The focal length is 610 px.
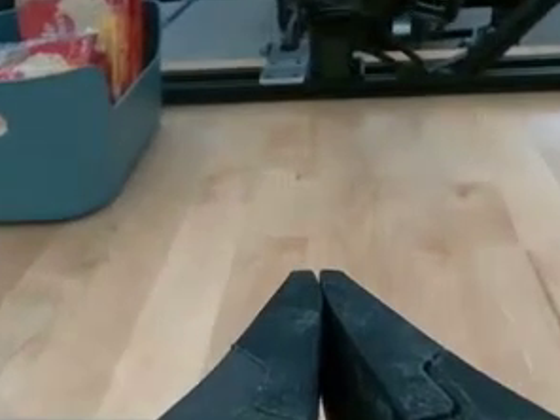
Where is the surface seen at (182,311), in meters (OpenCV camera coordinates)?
(-0.058, 0.060, 0.365)

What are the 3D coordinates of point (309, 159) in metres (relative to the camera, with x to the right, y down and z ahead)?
(0.025, -0.044, 0.536)

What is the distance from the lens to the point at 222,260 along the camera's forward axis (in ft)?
1.345

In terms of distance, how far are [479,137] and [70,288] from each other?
372mm

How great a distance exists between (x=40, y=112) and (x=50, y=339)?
0.160m

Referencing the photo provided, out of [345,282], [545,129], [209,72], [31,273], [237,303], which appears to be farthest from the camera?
[209,72]

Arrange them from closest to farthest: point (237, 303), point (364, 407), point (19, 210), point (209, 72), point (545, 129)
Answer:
1. point (364, 407)
2. point (237, 303)
3. point (19, 210)
4. point (545, 129)
5. point (209, 72)

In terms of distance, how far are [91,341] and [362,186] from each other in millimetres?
241

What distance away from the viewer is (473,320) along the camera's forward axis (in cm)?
33.8

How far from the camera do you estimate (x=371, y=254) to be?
1.319ft

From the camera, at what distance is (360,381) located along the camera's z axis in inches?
3.05

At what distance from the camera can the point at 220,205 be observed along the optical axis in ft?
1.568

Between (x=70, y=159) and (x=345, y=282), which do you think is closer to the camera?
(x=345, y=282)

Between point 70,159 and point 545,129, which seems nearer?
point 70,159

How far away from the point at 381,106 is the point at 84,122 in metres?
0.319

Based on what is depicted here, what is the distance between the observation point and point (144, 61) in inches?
23.20

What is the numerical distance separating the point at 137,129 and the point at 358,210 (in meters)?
0.212

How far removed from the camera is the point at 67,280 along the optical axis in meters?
0.400

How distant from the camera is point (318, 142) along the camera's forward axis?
56.9 cm

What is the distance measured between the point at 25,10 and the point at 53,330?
0.348 m

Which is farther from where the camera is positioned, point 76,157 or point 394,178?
point 394,178

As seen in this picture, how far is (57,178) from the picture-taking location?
0.446 metres

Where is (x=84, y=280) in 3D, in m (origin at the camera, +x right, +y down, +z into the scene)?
(-0.129, 0.046, 0.398)
